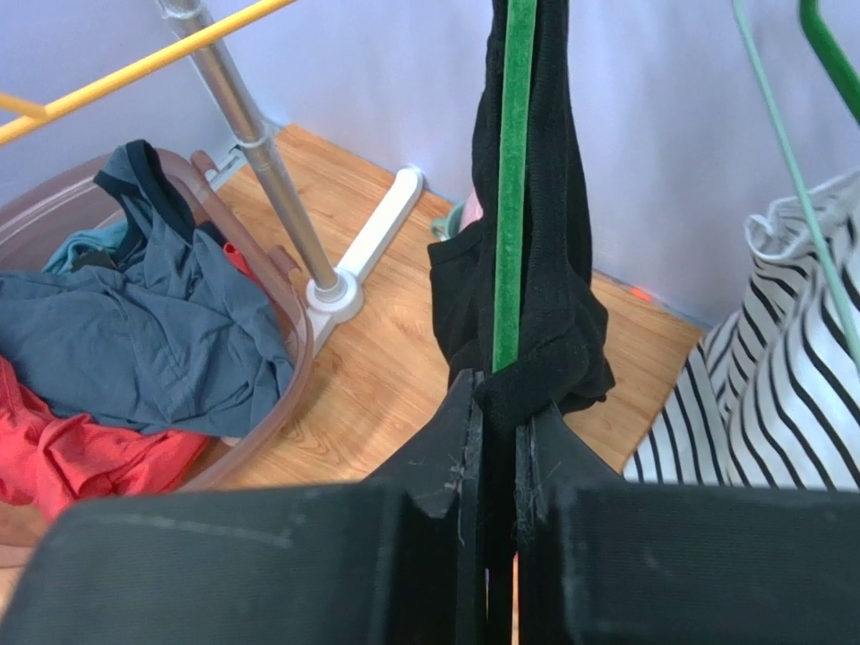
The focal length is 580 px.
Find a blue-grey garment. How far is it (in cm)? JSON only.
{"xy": [141, 343], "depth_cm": 55.9}
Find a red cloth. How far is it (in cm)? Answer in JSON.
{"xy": [42, 460], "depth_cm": 46.8}
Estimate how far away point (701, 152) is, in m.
0.46
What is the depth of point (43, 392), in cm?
53.3
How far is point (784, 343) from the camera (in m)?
0.32
